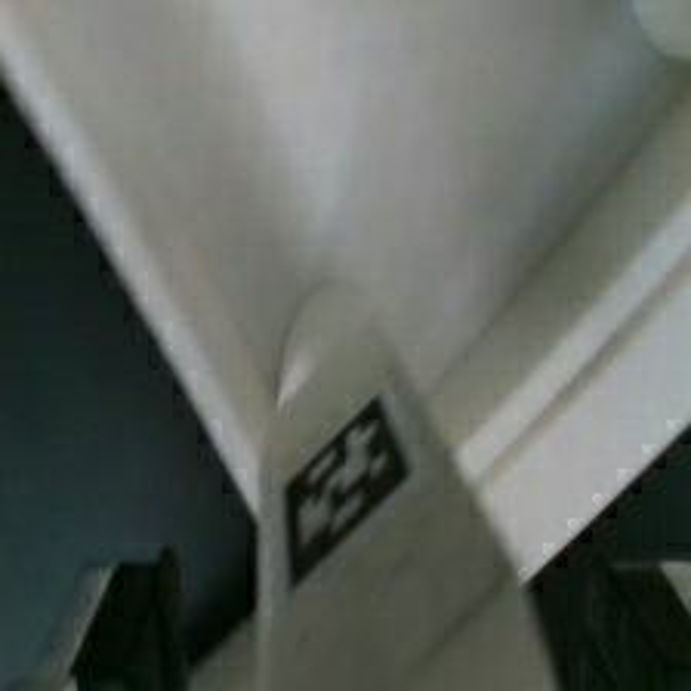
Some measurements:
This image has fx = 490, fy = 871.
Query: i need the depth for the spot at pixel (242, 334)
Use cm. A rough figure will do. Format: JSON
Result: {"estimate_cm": 14}
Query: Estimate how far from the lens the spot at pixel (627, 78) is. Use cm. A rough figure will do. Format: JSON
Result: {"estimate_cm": 13}
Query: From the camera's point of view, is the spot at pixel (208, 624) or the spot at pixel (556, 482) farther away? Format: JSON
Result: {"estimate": "spot at pixel (208, 624)"}
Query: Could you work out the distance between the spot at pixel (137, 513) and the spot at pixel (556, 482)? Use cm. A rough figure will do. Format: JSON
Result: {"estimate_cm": 13}
